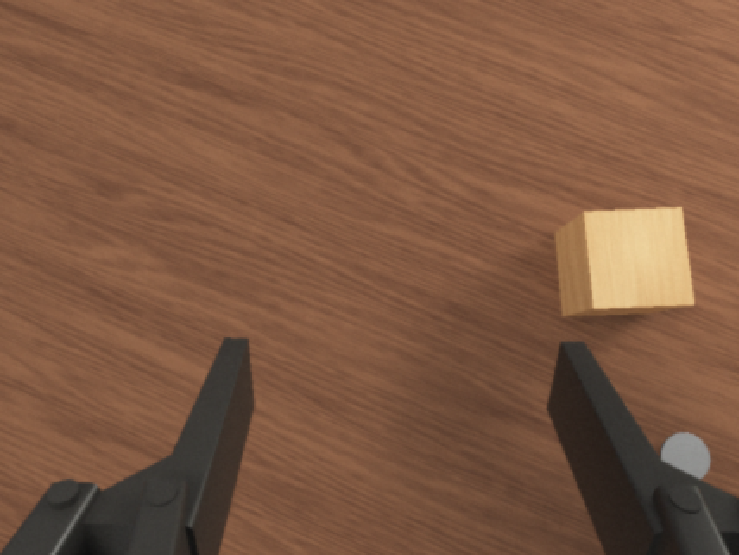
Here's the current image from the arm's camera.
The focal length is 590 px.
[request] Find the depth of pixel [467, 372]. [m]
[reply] ~0.326 metres
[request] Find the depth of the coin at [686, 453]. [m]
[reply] ~0.317 metres
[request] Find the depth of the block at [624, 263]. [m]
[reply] ~0.286 metres
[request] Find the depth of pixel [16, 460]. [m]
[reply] ~0.321 metres
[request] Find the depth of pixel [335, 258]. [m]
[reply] ~0.336 metres
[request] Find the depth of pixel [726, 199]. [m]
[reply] ~0.339 metres
